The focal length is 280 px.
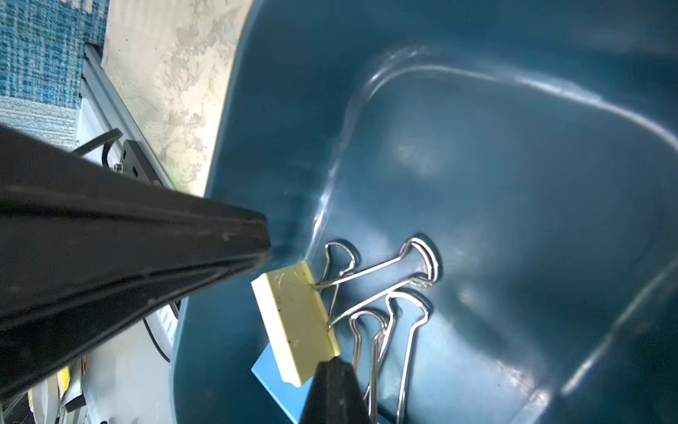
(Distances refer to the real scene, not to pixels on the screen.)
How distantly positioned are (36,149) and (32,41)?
1.735 ft

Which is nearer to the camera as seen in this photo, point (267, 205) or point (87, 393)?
point (267, 205)

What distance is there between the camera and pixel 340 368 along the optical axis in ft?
0.286

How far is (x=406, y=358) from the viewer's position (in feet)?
0.450

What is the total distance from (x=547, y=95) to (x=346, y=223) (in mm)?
99

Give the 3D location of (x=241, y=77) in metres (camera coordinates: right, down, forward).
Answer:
(-0.036, -0.046, 0.105)

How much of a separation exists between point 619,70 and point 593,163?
2.6 cm

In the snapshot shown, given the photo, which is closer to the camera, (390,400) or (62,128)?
(390,400)

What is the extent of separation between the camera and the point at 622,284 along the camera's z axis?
9.2 cm

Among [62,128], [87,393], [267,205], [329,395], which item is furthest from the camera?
[87,393]

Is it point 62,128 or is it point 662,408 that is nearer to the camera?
point 662,408

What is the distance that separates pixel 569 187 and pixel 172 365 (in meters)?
0.202

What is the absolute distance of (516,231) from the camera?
109 millimetres

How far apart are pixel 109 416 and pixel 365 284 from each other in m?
0.544

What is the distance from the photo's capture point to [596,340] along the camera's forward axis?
97 millimetres

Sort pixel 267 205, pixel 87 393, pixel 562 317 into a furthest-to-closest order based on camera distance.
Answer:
pixel 87 393
pixel 267 205
pixel 562 317

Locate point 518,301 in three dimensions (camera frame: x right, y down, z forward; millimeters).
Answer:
(69, 33, 110)

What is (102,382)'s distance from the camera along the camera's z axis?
448 millimetres

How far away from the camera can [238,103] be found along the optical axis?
0.357 feet

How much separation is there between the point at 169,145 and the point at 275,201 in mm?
205

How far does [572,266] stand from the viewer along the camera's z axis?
0.100 m

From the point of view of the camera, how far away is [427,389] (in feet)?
0.437

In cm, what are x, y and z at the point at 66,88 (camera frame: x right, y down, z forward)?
(-42.3, -17.8, 43.3)
